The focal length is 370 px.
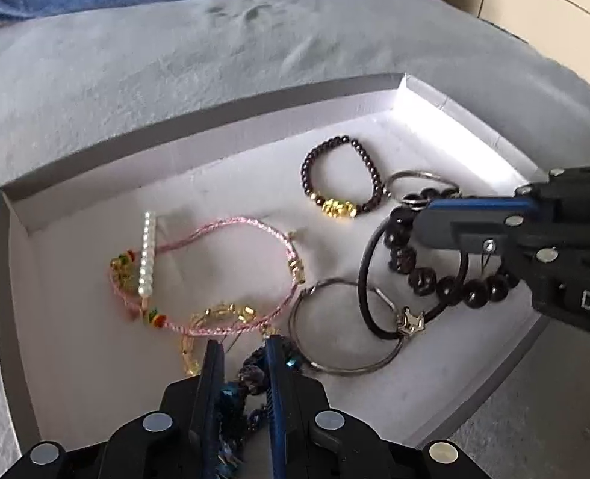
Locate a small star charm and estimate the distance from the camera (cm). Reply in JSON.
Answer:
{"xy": [412, 322], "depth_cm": 15.3}

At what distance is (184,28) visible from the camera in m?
0.401

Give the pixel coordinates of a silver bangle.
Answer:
(344,325)

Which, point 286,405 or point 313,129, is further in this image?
point 313,129

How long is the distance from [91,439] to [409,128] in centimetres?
28.1

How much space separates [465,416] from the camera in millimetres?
105

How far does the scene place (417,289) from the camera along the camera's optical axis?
6.46 inches

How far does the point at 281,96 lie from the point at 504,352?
0.620 ft

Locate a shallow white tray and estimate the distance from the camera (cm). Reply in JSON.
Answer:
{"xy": [445, 115], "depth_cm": 25.1}

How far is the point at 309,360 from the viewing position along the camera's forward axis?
0.141m

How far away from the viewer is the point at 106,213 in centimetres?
18.0

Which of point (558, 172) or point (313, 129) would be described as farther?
point (313, 129)

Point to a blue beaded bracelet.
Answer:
(241, 391)

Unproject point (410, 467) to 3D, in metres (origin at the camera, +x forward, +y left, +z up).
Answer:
(0.069, -0.028, -0.050)

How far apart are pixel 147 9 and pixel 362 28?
1.147 ft

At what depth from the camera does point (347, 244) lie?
18.6 cm

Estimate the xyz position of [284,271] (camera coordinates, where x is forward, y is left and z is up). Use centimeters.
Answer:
(17.1, 0.5, -1.5)

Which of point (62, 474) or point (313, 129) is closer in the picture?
point (62, 474)

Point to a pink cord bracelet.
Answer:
[235,278]

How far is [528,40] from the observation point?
1039mm

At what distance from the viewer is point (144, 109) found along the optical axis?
0.264 m

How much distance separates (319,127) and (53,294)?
0.640ft
